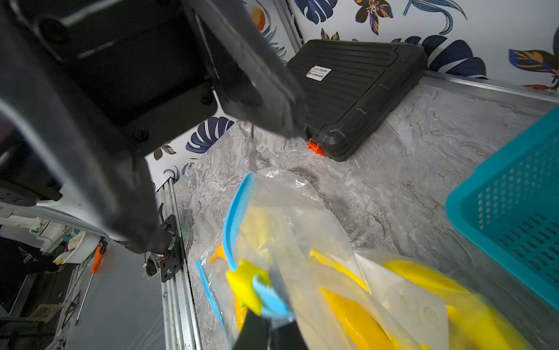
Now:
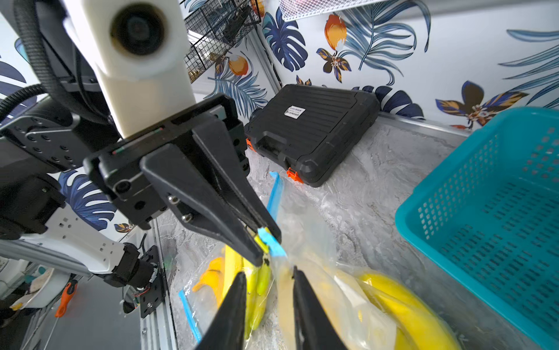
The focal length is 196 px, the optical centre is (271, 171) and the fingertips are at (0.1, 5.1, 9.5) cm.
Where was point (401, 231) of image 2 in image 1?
[451, 218]
